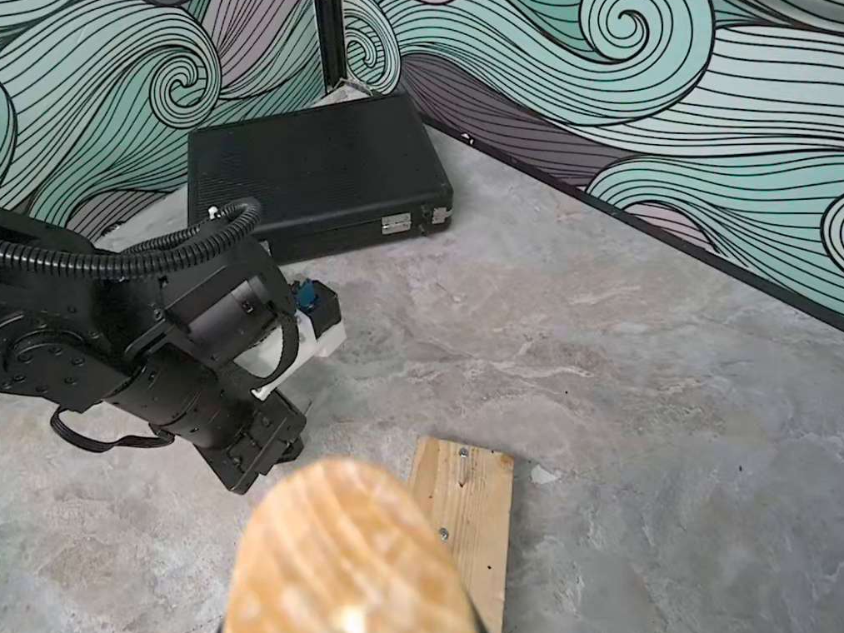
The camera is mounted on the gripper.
**Question:** The ribbed black case: how long, in centimeters? Round it.
**Answer:** 30 cm end to end.

